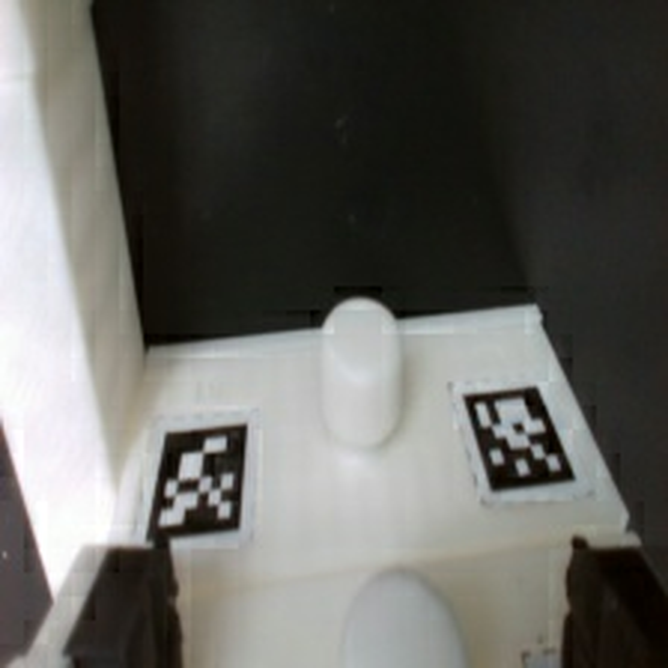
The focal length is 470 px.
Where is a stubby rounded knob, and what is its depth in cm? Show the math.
Location: (359, 338)
Endpoints: (323, 372), (401, 372)
Size in the image = 401 - 323 = 78 px
Physical size ≈ 1.7 cm
Depth = focal length · physical size / size in the image = 470 · 1.7 / 78 = 10.2 cm
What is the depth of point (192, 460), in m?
0.113
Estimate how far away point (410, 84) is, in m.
0.117
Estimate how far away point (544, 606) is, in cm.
10.1
